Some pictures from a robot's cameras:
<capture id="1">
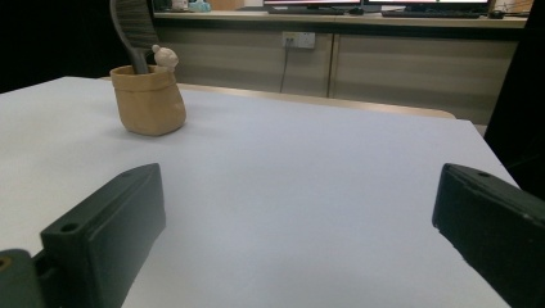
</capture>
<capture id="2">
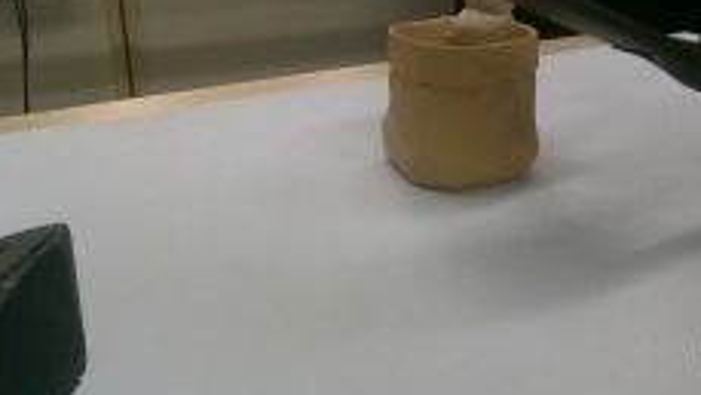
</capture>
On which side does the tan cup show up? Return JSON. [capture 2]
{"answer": "right"}
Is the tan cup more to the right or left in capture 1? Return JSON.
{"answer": "left"}
